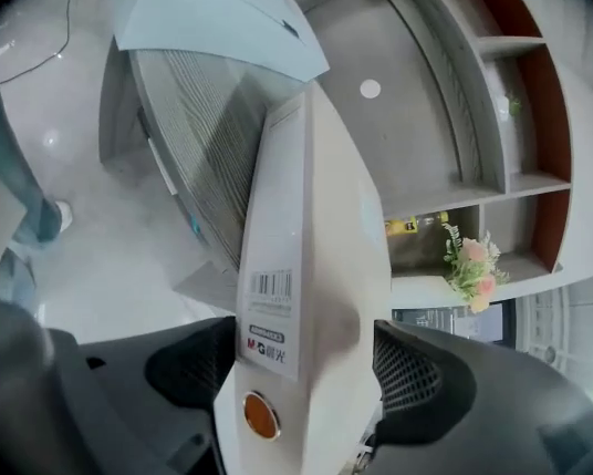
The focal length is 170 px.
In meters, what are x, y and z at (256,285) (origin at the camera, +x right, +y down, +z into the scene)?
(-0.020, 0.023, 0.078)

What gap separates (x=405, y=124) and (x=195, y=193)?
48.4 centimetres

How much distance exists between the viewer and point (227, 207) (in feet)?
0.339

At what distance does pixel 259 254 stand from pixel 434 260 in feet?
1.846

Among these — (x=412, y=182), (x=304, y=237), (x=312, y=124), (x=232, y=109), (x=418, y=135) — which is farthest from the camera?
(x=412, y=182)

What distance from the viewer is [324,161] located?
0.090 metres

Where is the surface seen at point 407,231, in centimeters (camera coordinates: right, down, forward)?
(29.4, -1.6, 39.1)

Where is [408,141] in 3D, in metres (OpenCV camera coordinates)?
(0.285, -0.249, 0.344)

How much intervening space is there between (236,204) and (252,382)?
105mm

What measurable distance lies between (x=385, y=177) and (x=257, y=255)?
1.518ft

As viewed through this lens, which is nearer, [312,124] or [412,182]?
[312,124]

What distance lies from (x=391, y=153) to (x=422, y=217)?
0.614ft

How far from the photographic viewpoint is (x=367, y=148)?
1.322ft

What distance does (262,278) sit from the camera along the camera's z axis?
0.076 metres

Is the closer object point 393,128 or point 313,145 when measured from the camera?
point 313,145

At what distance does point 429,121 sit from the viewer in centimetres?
29.2

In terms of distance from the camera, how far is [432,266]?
43.8cm

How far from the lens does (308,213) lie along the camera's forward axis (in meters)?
0.071

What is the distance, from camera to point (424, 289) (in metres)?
0.321

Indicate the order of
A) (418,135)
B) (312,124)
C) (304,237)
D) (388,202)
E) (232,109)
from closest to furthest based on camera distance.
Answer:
(304,237) → (312,124) → (232,109) → (418,135) → (388,202)

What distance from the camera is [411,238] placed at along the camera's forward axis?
0.449 meters

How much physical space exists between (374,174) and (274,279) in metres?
0.466
